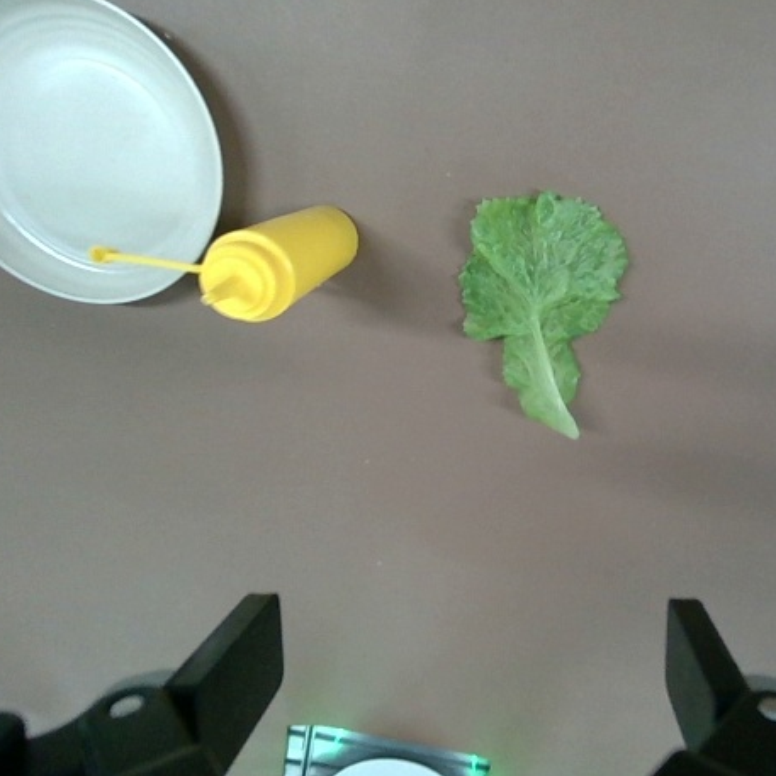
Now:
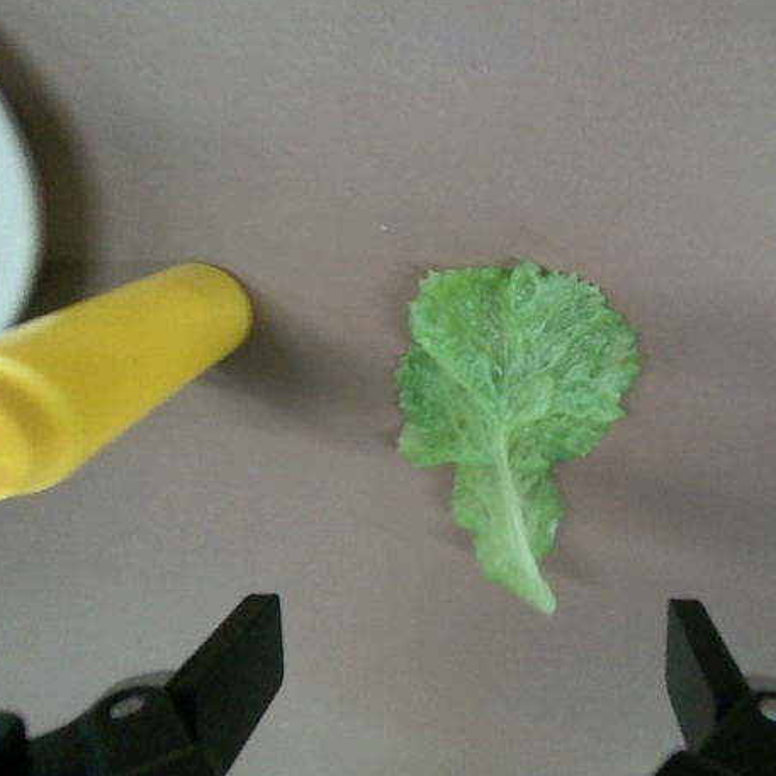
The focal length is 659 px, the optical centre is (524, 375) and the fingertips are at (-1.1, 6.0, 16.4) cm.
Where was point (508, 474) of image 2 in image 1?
[541, 340]
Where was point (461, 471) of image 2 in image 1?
[508, 342]
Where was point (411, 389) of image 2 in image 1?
[470, 288]
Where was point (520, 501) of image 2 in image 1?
[550, 361]
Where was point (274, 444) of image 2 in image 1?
[372, 335]
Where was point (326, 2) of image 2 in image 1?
[408, 27]
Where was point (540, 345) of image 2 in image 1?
[559, 248]
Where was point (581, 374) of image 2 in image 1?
[588, 267]
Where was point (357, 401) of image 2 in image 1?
[432, 300]
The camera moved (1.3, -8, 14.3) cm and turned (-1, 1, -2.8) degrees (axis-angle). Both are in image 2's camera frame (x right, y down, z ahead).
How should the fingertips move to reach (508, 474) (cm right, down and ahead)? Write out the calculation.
Match in image 1: (541, 340)
Lens distortion: small
With the camera's turn undone = (541, 340) rotated by (1, -1, 2.8) degrees = (531, 329)
Parallax in y = 329 − 474 = -145 px
Pixels from centre = 329 − 375 = -46 px
Depth = (focal length × move down − pixels from centre × move ahead) ÷ parallax = (659 × (-8) − (-46) × 14.3) ÷ (-145) = (-5272 − (-657.8)) ÷ (-145) = -4614.2 ÷ (-145) = 31.8 cm
Right of the camera = (x − centre x) × depth ÷ focal length = (508 − 524) × 31.8 ÷ 659 = -0.8 cm
Down from the camera = (y − centre y) × depth ÷ focal length = (474 − 375) × 31.8 ÷ 659 = 4.8 cm
Offset = (right, down, depth) − fingertips = (-0.8, 4.8, 31.8) − (-1.1, 6.0, 16.4) = (0.3, -1.2, 15.4) cm
Between the fingers? no
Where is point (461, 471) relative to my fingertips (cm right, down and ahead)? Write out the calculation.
Match in image 1: (508, 342)
Lens distortion: small
With the camera's turn undone = (508, 342) rotated by (1, -1, 2.8) degrees = (498, 329)
Parallax in y = 329 − 471 = -142 px
Pixels from centre = 329 − 375 = -46 px
Depth = (focal length × move down − pixels from centre × move ahead) ÷ parallax = (659 × (-8) − (-46) × 14.3) ÷ (-142) = (-5272 − (-657.8)) ÷ (-142) = -4614.2 ÷ (-142) = 32.5 cm
Right of the camera = (x − centre x) × depth ÷ focal length = (461 − 524) × 32.5 ÷ 659 = -3.1 cm
Down from the camera = (y − centre y) × depth ÷ focal length = (471 − 375) × 32.5 ÷ 659 = 4.7 cm
Offset = (right, down, depth) − fingertips = (-3.1, 4.7, 32.5) − (-1.1, 6.0, 16.4) = (-2.0, -1.3, 16.1) cm
Between the fingers? no
